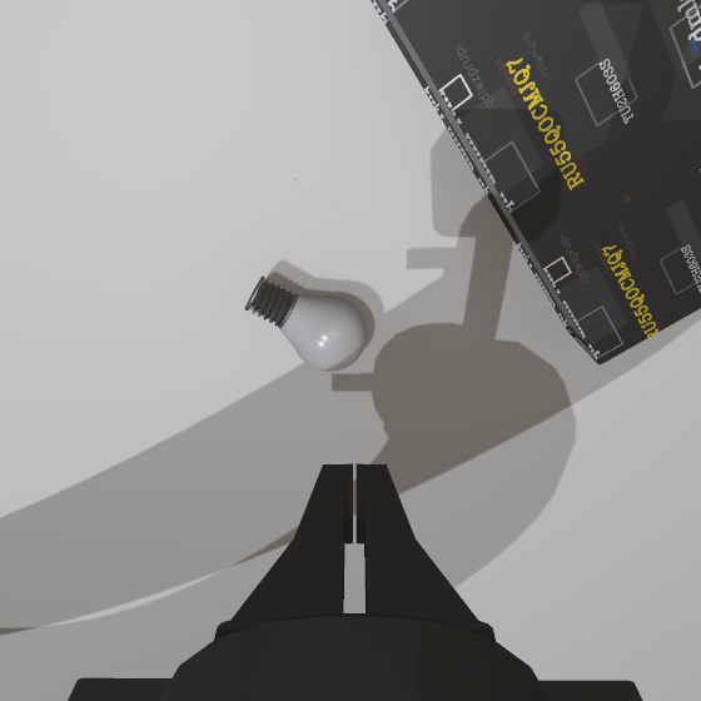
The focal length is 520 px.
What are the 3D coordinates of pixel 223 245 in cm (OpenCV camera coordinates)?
(-5.5, -4.5, 22.4)

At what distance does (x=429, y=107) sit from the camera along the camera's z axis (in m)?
0.200

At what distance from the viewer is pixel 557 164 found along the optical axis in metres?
0.179

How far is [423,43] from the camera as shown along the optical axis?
6.36 inches

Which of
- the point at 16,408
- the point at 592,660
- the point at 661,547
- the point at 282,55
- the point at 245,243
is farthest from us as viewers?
the point at 592,660

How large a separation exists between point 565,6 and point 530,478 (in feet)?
0.727

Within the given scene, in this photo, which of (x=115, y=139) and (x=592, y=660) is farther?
(x=592, y=660)

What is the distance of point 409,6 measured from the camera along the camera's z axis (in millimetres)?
157

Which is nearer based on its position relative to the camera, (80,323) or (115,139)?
(115,139)

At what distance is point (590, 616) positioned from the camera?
34.3cm

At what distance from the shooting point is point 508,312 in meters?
0.241

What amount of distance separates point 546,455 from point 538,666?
19.1cm

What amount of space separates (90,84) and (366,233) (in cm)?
11.9

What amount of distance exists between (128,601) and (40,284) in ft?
0.695

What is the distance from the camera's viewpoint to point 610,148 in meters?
0.177

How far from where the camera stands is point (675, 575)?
32.6 cm

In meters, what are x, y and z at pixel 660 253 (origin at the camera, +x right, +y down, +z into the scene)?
(0.117, -0.036, 0.194)
